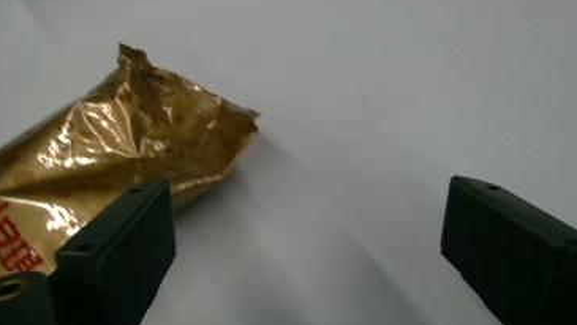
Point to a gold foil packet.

<79, 177>

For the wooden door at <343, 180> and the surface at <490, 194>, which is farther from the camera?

I can't see the wooden door here.

